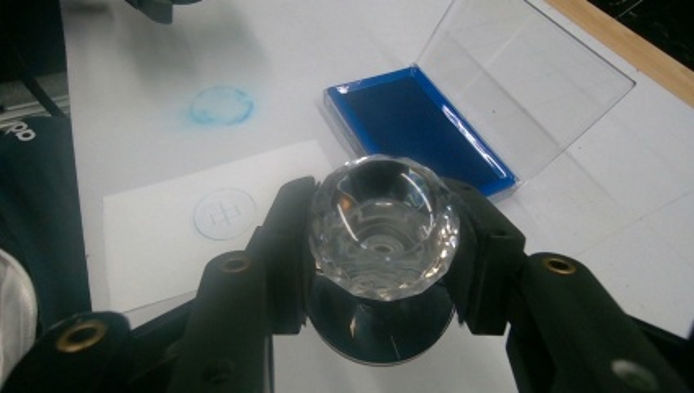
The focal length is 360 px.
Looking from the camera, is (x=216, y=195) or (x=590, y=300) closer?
(x=590, y=300)

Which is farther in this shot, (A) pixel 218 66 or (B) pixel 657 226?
(A) pixel 218 66

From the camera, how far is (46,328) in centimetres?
18.4

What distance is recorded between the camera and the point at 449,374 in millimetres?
186

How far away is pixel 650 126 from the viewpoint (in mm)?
308

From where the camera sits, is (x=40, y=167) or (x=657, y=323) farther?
(x=40, y=167)

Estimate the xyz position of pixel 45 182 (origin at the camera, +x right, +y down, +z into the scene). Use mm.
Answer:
(-214, -10, 251)

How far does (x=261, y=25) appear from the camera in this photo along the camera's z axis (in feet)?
1.128

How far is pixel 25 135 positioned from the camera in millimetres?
287

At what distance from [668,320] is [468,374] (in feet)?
0.434

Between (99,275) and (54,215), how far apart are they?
0.064 meters

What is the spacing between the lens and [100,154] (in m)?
0.246

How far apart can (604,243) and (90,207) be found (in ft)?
1.105

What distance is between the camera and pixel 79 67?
29.3 centimetres

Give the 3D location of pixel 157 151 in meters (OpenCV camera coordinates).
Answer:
(-0.134, -0.032, 0.252)

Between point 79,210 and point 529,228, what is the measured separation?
0.968 ft

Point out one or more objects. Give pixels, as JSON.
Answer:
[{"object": "stamp", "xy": [383, 216]}]

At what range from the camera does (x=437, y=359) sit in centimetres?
18.9
